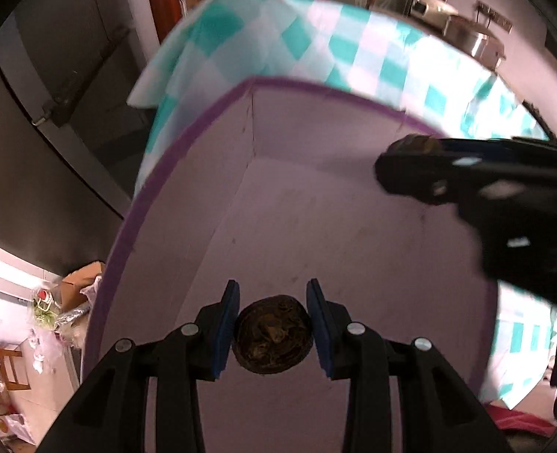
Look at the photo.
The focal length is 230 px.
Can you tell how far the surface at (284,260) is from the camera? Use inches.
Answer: 9.3 inches.
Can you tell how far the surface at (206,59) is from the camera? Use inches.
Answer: 6.8 inches.
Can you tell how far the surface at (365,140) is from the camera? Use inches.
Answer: 8.5 inches.
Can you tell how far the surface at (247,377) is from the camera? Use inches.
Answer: 7.3 inches.
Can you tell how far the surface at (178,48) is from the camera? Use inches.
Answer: 6.0 inches.
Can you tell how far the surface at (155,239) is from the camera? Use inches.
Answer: 6.1 inches.
